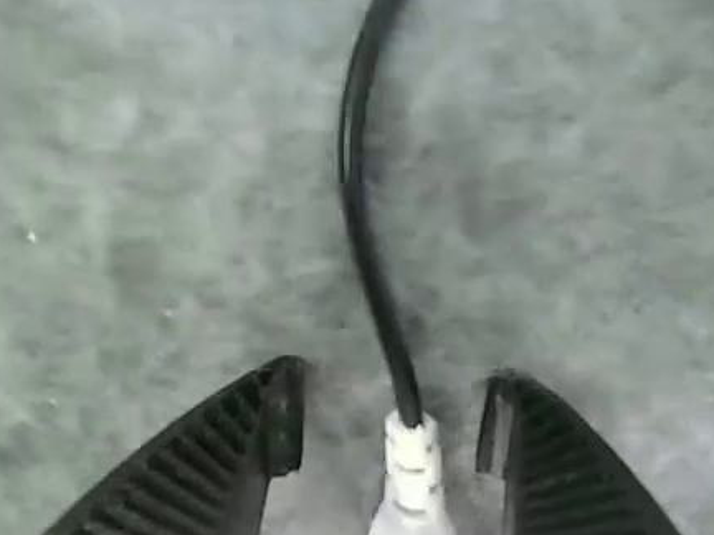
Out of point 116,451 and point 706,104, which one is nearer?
point 706,104

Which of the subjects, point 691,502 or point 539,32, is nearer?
point 539,32

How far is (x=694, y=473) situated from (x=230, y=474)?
0.083 m

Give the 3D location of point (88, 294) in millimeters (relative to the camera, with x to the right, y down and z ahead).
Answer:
(-43, 4, 120)

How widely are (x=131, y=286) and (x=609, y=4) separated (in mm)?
82

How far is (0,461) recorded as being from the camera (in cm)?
13.4

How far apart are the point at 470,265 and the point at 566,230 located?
15 millimetres

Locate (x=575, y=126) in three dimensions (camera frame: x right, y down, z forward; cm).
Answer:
(3.2, -2.0, 10.7)

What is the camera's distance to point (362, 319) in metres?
0.121

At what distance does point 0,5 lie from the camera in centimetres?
10.3

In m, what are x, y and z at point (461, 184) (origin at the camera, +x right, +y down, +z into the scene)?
(0.016, -0.013, 0.111)

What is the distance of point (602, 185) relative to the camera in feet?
0.364

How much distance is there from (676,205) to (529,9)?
0.122ft

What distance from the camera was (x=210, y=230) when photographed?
0.115 m

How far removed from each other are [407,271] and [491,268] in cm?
1.3

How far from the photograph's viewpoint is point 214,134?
109mm

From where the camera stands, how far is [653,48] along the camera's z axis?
0.337 ft

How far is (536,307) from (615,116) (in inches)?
1.26

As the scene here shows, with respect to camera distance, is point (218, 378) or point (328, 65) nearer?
point (328, 65)

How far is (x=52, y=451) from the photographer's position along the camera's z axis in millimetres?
133

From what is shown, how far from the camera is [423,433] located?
0.404 feet
